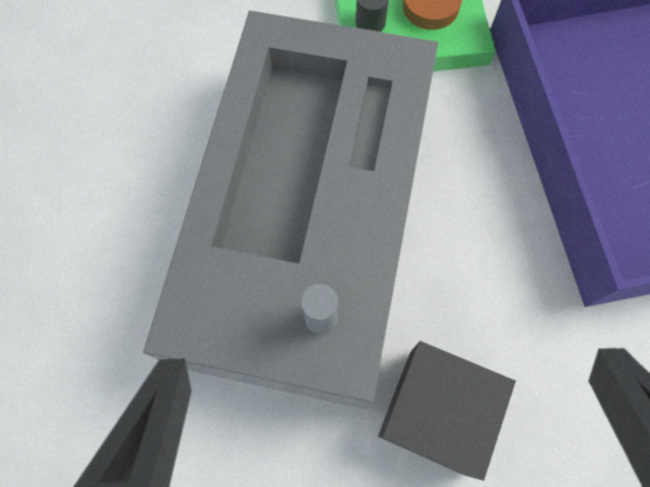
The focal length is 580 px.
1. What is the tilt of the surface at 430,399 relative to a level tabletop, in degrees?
0 degrees
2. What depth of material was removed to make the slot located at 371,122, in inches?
0.2 inches
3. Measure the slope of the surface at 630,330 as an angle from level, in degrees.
0 degrees
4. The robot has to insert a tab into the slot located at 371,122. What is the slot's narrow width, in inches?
0.4 inches
